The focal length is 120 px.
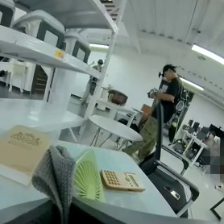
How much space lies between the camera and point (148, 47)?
4198mm

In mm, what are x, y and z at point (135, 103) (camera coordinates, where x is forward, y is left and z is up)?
(4800, -842, 313)

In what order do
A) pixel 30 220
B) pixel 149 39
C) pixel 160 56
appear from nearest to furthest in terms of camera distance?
1. pixel 30 220
2. pixel 149 39
3. pixel 160 56

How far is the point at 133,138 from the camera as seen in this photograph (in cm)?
96.5

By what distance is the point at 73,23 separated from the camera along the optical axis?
1.042 m

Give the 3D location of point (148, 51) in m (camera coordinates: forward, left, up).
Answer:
(4.539, -1.394, 2.152)

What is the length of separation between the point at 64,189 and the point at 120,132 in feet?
2.990

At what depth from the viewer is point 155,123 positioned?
78.11 inches

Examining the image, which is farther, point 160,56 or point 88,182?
point 160,56

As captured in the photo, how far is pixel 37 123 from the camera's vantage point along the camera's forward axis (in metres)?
0.599

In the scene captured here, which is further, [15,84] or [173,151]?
[15,84]

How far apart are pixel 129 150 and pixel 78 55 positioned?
5.548 ft

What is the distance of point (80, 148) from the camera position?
47.1 centimetres

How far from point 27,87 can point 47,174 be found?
378.8 cm

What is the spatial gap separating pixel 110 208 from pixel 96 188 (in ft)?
0.486

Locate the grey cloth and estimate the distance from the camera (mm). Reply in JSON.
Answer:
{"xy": [55, 174], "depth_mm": 74}

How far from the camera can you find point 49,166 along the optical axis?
0.253 ft

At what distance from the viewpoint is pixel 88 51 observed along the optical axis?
1045 mm
